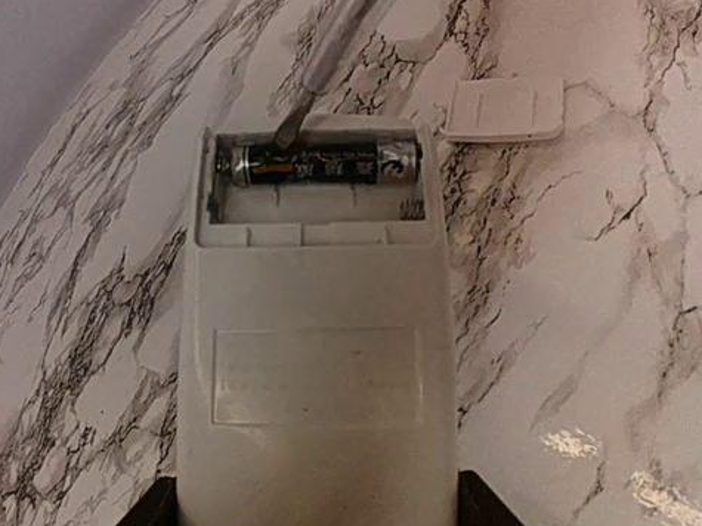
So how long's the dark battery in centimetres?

Judging from the image, the dark battery is about 4.3 cm long.

